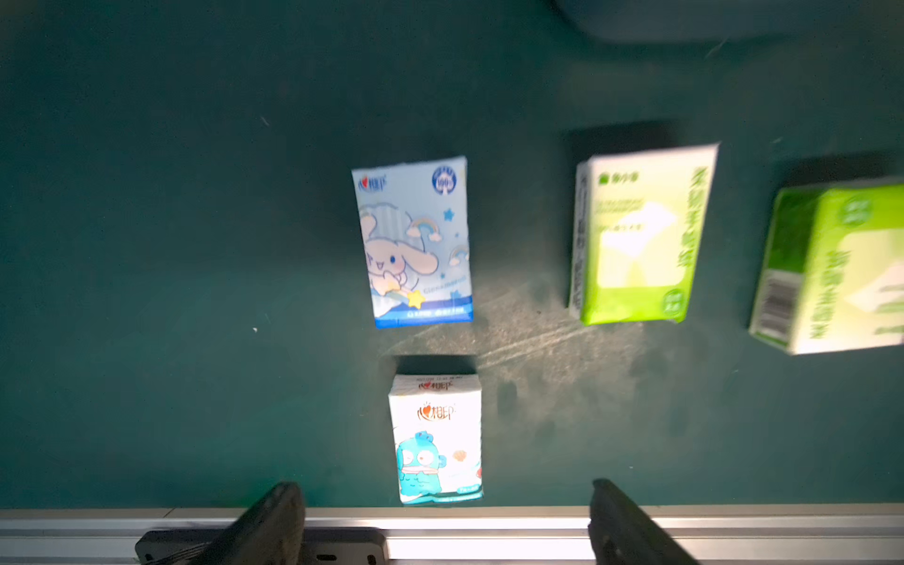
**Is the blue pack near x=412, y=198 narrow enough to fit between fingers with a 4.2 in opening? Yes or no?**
yes

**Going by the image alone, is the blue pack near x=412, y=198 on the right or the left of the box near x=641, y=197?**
left

